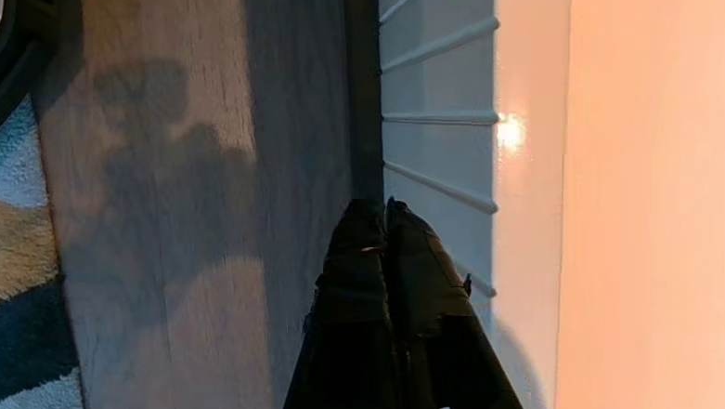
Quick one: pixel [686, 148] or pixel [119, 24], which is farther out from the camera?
pixel [119, 24]

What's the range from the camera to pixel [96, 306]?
0.535 metres

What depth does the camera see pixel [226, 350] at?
0.562 metres

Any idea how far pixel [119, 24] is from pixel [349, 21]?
0.196 metres

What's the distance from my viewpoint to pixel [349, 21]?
0.536 metres

